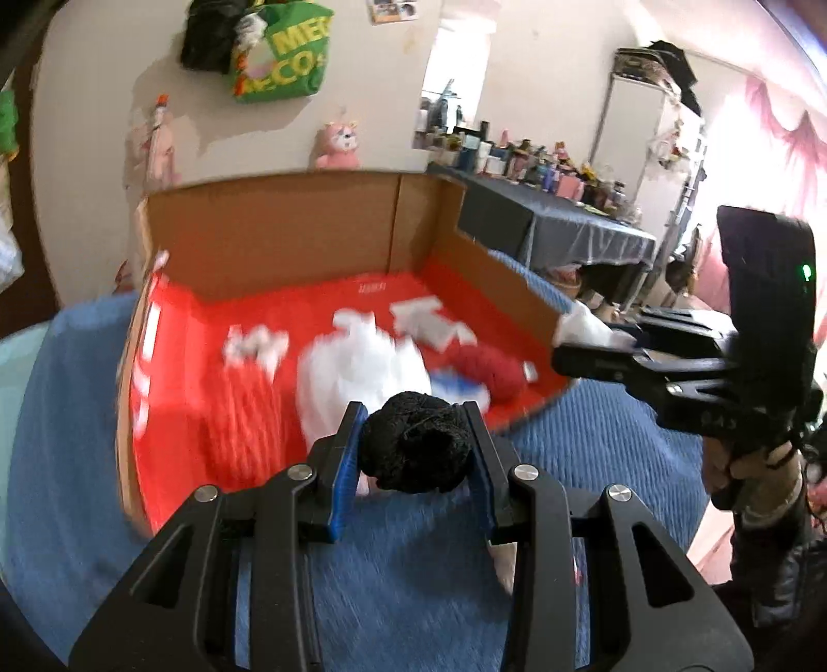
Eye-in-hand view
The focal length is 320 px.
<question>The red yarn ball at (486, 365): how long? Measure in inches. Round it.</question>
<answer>3 inches end to end.</answer>
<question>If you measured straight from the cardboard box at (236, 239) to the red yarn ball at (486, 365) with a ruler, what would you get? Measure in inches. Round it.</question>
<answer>I get 11 inches.</answer>
